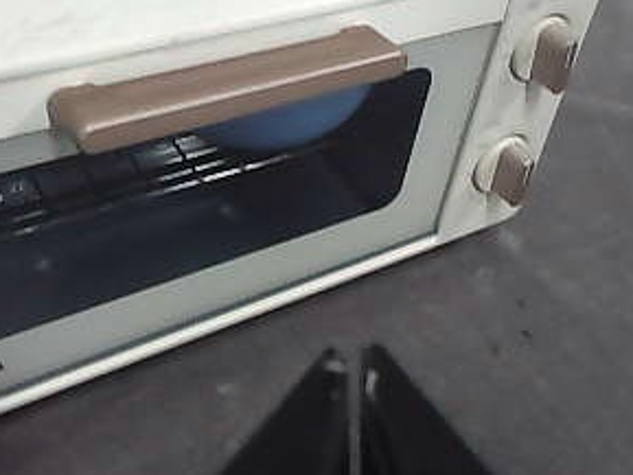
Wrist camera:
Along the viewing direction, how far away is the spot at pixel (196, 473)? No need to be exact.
About 46 centimetres.
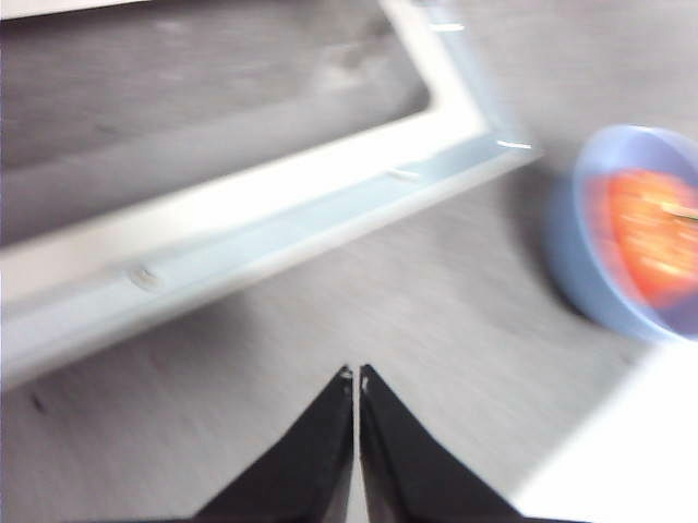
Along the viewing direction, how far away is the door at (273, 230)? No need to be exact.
About 20 centimetres.
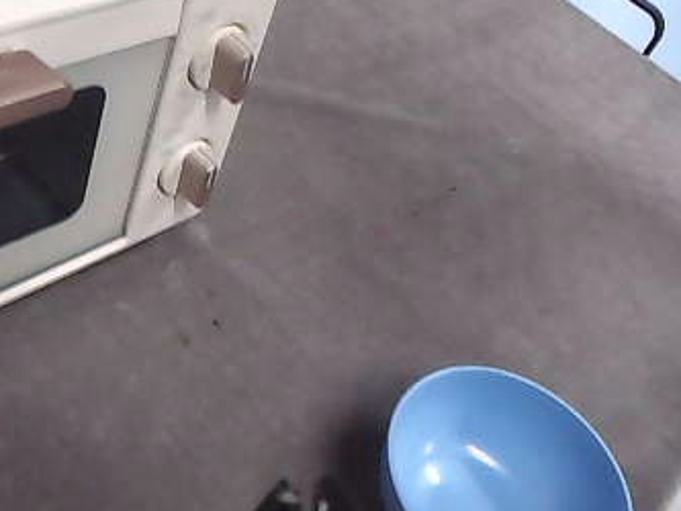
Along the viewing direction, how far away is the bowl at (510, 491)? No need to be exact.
About 52 centimetres.
